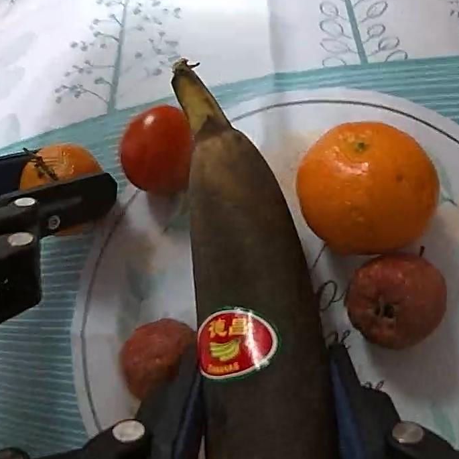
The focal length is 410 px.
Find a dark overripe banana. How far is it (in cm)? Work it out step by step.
Position in the image: (257, 322)
Edge pixels: (199, 359), (325, 348)
Apparent size = sqrt((325 - 199)**2 + (359 - 348)**2) = 126 px
Physical size ~ 3.1 cm
Distance from the camera = focal length * physical size / apparent size = 410 * 3.1 / 126 = 10.1 cm
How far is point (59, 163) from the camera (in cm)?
14.7
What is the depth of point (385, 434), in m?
0.077
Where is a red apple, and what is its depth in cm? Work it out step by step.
Position in the image: (395, 299)
Edge pixels: (395, 255), (395, 350)
Apparent size = 350 - 255 = 95 px
Physical size ~ 2.8 cm
Distance from the camera = focal length * physical size / apparent size = 410 * 2.8 / 95 = 12.1 cm
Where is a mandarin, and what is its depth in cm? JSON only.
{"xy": [57, 166], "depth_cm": 14.6}
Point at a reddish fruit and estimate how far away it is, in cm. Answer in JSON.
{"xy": [153, 356], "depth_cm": 12.7}
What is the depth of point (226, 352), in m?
0.093
